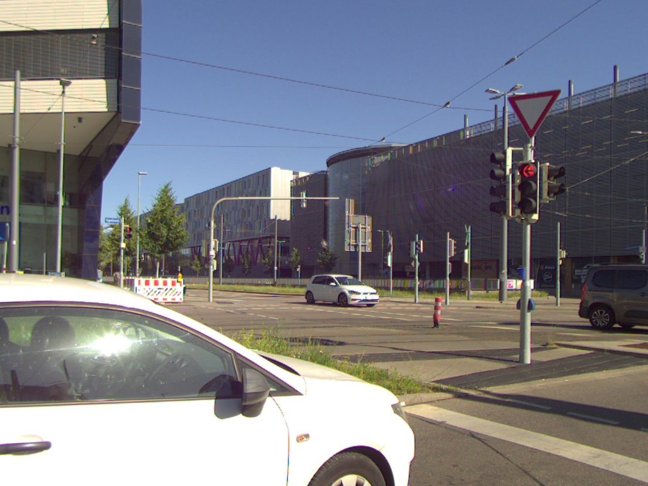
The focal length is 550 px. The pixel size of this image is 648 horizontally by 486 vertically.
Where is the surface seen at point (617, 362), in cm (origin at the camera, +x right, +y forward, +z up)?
(473, 943, -189)

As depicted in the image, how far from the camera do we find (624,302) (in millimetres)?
15872

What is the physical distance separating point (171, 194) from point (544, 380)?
31678mm

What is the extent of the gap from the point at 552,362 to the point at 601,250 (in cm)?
6406

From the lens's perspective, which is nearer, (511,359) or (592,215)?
(511,359)

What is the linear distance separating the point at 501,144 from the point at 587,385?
4.00 meters

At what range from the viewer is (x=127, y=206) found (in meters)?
43.6

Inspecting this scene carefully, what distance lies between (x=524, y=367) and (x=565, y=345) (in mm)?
3004

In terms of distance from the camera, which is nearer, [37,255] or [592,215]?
[37,255]

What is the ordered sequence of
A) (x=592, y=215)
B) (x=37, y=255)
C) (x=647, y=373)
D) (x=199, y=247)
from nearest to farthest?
(x=647, y=373) < (x=199, y=247) < (x=37, y=255) < (x=592, y=215)

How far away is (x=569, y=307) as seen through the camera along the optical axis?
55.9ft

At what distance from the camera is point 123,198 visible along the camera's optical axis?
4348 centimetres

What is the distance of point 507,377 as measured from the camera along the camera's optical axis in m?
7.81

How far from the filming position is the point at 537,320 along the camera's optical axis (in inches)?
709

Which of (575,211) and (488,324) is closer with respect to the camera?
(488,324)

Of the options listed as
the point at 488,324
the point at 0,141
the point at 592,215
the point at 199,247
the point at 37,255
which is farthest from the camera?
the point at 592,215

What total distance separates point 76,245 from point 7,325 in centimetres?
3301

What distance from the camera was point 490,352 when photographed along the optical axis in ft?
32.4

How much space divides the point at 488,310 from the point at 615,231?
51.8 m

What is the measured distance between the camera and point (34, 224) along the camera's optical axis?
115 ft

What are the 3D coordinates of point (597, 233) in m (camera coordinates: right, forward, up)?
(31.13, 67.23, 0.88)

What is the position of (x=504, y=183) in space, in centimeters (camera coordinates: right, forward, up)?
(295, 952, 93)

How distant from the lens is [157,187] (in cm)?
3578
